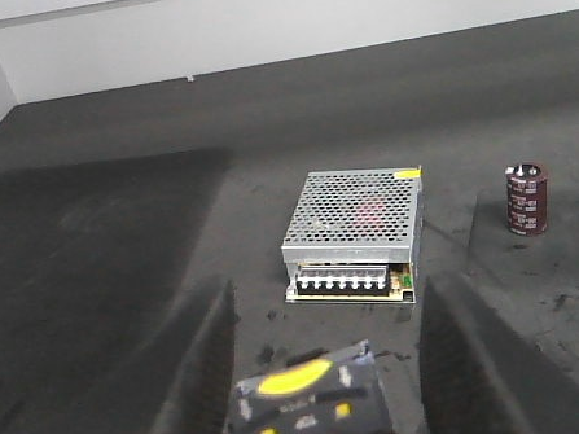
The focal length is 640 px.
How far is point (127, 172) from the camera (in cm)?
70.1
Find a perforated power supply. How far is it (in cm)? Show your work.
Pixel: (351, 242)
Endpoints: (286, 235), (419, 235)
Size in pixels = 419 - 286 = 133 px
Real size: about 9.9 cm
Distance = focal length * real size / size in pixels = 640 * 9.9 / 133 = 47.6 cm
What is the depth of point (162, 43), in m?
0.91
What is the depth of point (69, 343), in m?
0.48
